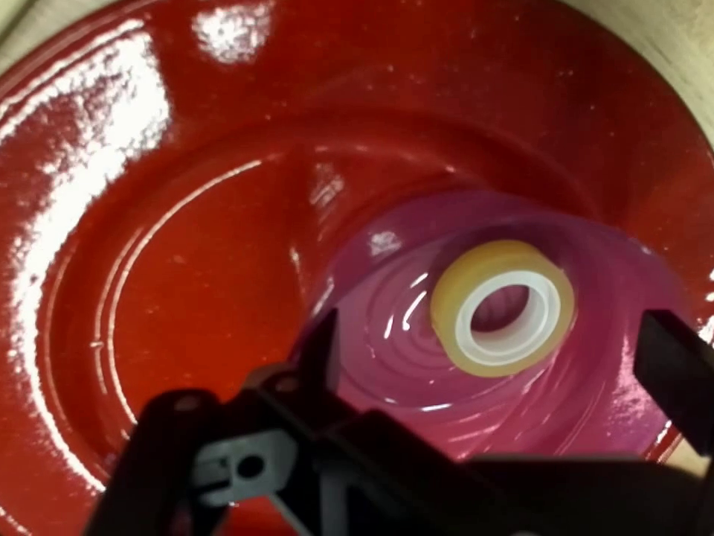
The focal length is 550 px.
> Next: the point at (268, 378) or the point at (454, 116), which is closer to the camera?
In the depth comparison of the point at (268, 378) and the point at (454, 116), the closer one is the point at (268, 378).
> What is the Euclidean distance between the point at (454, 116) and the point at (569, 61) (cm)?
The real-world distance between the point at (454, 116) and the point at (569, 61) is approximately 3.5 cm.
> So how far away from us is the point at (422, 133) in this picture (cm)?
Measured from the camera, the point at (422, 133) is 15.6 cm away.
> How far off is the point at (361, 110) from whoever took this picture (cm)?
The depth of the point at (361, 110) is 15.1 cm.
